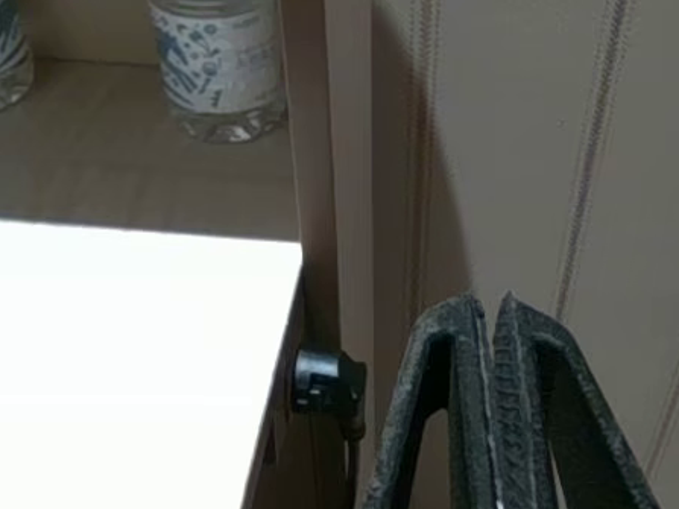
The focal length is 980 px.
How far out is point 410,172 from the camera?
2.180 ft

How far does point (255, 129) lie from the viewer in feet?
1.753

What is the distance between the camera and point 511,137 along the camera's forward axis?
2.081 feet

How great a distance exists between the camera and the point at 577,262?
0.698m

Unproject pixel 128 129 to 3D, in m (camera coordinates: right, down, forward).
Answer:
(-0.114, -0.066, 0.555)

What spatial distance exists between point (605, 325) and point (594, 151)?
0.163m

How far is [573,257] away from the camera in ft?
2.284

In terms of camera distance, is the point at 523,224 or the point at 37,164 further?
the point at 523,224

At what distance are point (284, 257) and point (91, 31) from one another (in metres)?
0.226

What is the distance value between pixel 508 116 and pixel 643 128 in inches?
3.34

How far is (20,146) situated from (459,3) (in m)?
0.256

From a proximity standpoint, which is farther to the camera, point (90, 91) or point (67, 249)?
point (90, 91)

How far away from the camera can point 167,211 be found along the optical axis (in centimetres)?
49.9

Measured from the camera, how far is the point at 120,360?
421mm

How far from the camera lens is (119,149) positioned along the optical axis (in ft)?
1.781

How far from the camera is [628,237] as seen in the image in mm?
677

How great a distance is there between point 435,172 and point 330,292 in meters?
0.226

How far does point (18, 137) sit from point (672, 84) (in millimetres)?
378

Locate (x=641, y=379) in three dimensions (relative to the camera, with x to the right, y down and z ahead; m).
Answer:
(0.243, 0.100, 0.773)

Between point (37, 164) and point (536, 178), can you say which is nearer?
point (37, 164)

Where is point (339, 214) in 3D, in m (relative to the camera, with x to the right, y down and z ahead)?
(0.001, -0.016, 0.435)
